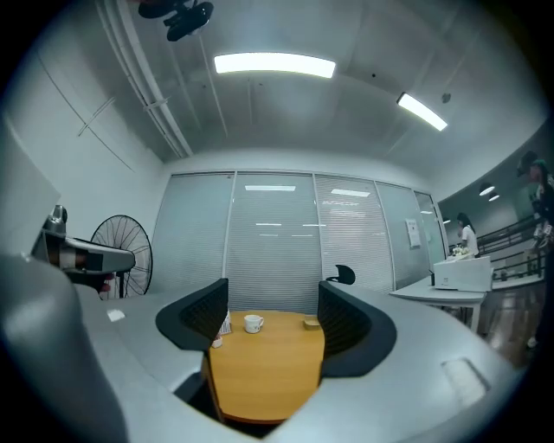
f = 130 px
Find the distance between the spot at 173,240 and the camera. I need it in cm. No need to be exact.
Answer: 133 centimeters
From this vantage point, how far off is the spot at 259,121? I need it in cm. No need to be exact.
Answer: 189 centimeters
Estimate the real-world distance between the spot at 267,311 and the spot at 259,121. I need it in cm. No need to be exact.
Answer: 261 centimeters
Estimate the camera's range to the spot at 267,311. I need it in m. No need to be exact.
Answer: 0.99 meters
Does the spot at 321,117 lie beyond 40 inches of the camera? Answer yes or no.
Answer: yes
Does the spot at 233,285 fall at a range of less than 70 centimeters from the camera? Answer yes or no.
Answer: no
